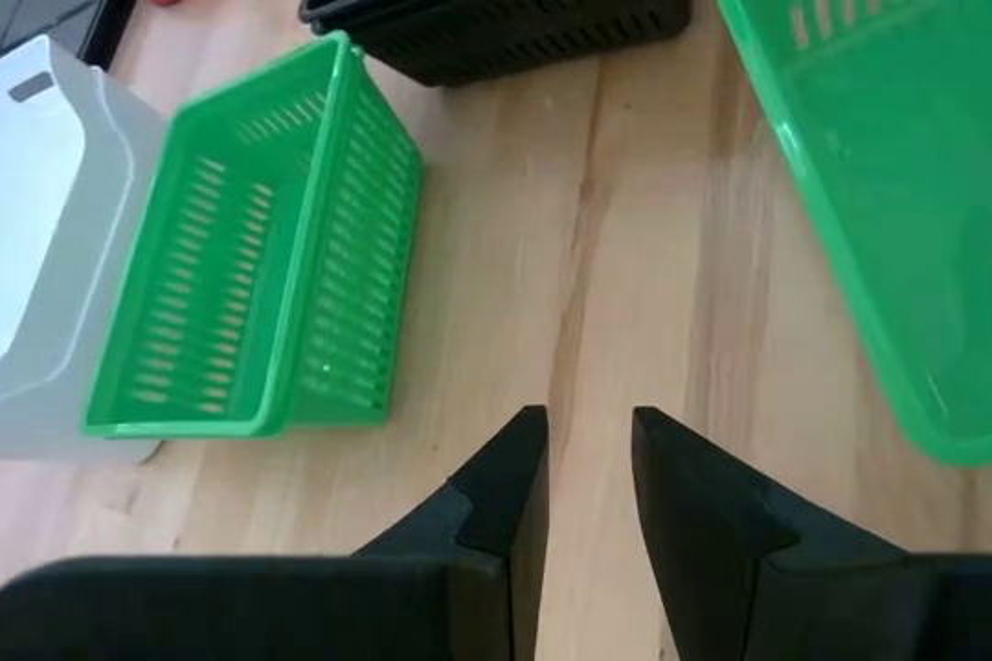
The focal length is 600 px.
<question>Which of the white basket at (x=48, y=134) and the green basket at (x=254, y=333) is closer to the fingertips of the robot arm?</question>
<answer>The green basket</answer>
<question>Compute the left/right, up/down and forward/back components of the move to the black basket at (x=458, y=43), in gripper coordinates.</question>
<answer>42 mm left, 86 mm up and 171 mm forward</answer>
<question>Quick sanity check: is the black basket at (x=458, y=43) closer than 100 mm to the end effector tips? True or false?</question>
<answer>False</answer>
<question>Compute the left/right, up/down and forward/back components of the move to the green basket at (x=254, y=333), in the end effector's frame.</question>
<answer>148 mm left, 42 mm down and 177 mm forward</answer>
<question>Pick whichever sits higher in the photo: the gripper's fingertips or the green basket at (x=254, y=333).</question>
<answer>The green basket at (x=254, y=333)</answer>
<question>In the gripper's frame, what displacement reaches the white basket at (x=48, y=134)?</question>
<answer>255 mm left, 50 mm up and 215 mm forward</answer>
